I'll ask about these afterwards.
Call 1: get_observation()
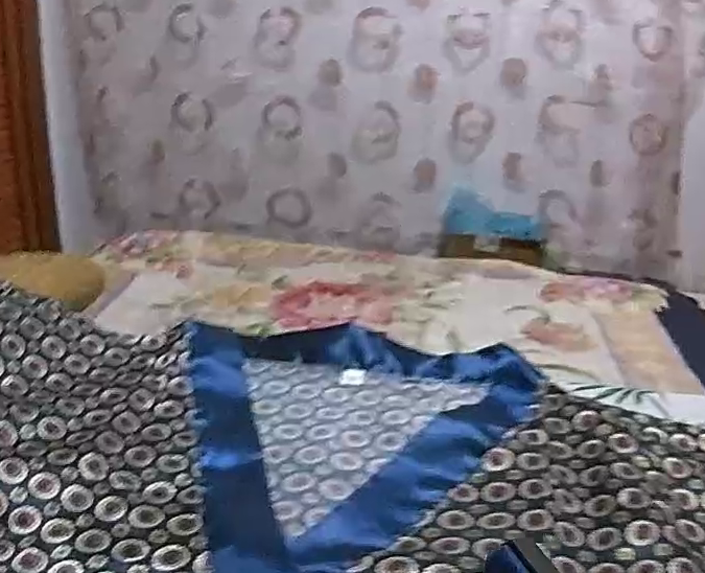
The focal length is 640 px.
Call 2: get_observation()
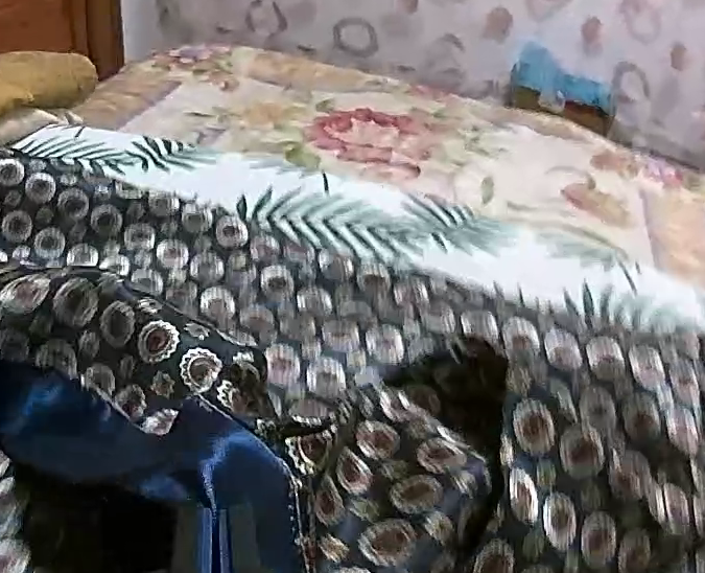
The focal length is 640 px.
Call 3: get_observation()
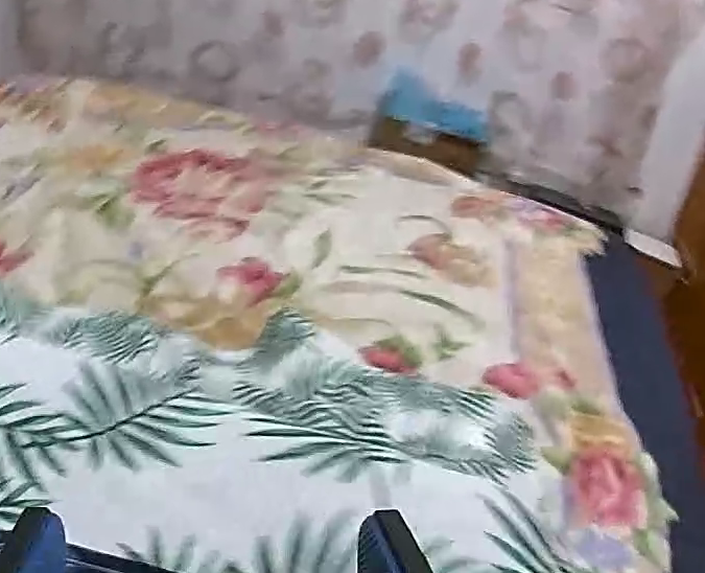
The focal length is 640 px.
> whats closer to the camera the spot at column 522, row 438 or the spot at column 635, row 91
The spot at column 522, row 438
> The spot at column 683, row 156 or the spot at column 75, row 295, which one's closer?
The spot at column 75, row 295
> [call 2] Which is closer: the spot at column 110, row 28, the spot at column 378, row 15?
The spot at column 110, row 28
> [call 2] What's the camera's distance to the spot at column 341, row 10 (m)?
2.07 m
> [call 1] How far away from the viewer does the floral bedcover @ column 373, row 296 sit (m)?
1.24 m
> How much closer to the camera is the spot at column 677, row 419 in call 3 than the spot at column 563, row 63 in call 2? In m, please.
1.09 m
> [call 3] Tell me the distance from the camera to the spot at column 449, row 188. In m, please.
1.29 m
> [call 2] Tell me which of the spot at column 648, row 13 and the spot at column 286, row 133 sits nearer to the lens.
The spot at column 286, row 133
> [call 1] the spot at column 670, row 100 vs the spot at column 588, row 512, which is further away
The spot at column 670, row 100
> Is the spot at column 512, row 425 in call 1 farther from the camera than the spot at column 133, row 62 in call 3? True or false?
False
